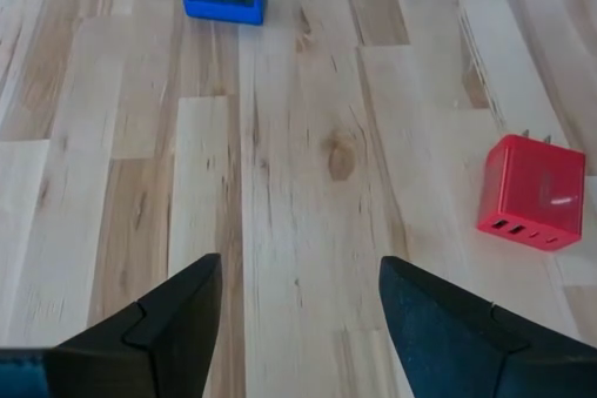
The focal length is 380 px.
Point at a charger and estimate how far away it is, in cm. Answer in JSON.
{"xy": [532, 193], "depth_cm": 21.2}
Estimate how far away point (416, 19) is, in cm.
30.4
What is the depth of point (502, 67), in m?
0.283
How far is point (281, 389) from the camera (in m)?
0.198
